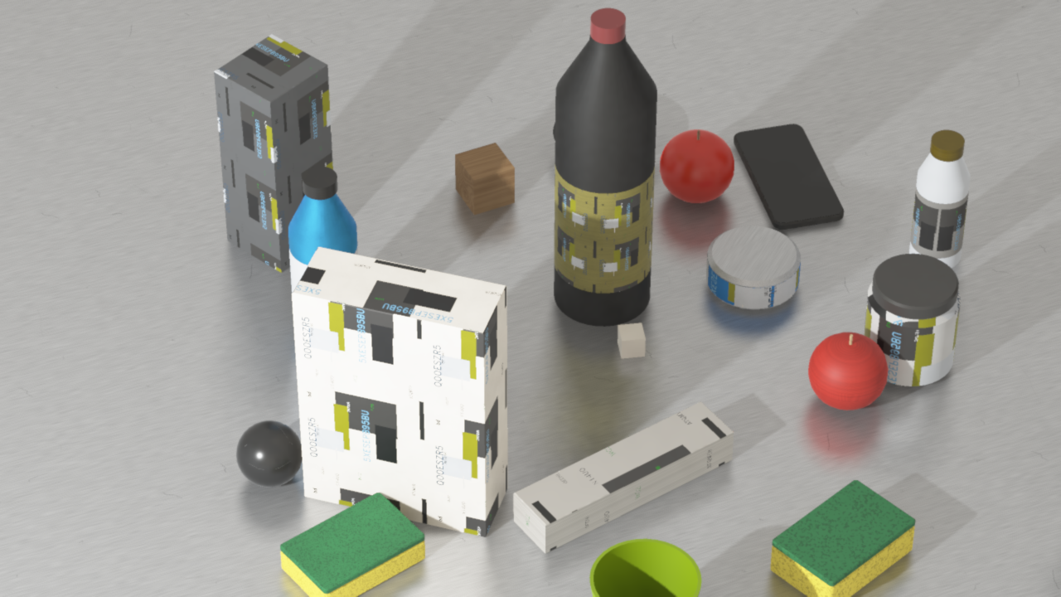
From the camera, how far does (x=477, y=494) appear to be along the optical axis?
103.54 inches

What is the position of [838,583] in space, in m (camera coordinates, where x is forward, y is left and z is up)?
(2.583, -0.250, -0.232)

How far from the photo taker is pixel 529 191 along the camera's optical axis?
3002mm

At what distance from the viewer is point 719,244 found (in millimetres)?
2892

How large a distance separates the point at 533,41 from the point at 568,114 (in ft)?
1.546

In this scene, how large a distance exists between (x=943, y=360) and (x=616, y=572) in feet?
1.352

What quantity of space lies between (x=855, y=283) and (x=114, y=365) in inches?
26.62

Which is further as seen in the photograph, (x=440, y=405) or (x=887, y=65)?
(x=887, y=65)

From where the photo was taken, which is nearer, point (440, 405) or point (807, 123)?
point (440, 405)

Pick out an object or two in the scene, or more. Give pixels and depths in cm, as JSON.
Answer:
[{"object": "phone", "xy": [788, 177], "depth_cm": 300.6}]

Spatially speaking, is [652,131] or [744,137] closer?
[652,131]

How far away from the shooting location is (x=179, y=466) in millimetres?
2724

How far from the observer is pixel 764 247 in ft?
9.476

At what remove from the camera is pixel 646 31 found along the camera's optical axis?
3.192 metres

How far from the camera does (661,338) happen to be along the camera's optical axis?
2.848 metres

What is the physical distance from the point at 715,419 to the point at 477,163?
396 mm

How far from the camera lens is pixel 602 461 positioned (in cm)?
268.0

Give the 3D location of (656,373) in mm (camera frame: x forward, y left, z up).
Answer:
(2813, -112, -66)
